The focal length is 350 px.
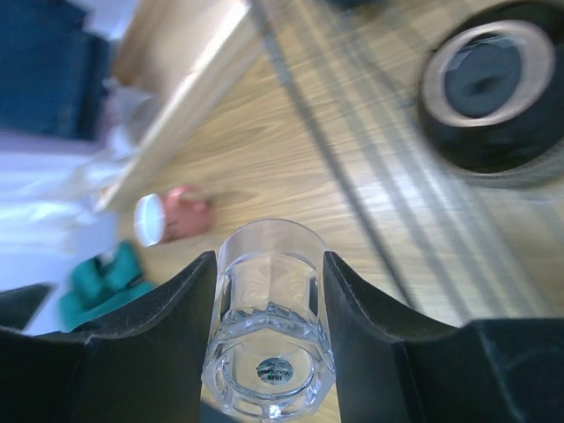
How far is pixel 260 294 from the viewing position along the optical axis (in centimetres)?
12.9

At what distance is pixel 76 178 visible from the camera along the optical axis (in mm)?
592

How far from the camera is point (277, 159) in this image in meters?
0.415

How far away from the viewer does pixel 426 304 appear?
0.290m

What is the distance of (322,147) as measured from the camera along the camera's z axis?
365 mm

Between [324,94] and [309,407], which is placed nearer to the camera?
[309,407]

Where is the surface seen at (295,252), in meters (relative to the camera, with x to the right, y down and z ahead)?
(0.005, 0.018, 0.157)

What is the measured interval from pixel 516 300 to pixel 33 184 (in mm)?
648

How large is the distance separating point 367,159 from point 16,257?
2.514 ft

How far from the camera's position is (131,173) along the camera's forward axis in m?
0.620

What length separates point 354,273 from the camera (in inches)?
4.49

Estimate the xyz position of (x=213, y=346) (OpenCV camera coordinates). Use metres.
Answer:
(-0.024, 0.046, 0.119)

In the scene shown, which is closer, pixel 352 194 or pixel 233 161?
pixel 352 194

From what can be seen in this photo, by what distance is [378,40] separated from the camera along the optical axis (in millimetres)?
313

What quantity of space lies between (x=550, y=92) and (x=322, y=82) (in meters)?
0.229

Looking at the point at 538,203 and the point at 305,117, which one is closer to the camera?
the point at 538,203

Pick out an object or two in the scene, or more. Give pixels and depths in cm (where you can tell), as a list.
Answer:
- pink mug [168, 216]: 45.1 cm
- dark bowl [493, 84]: 17.5 cm
- glass [269, 327]
- rack [352, 176]: 33.8 cm

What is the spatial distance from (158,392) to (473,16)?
239 millimetres
